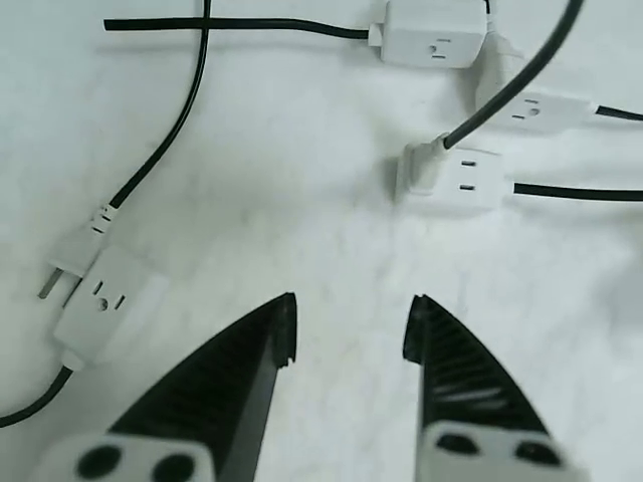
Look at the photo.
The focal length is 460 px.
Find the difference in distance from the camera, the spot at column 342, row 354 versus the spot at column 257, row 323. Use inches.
4.1
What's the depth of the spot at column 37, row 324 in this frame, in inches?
8.7
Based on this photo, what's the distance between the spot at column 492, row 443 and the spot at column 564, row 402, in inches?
6.9
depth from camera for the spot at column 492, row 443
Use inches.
2.9
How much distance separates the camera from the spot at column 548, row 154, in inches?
9.4
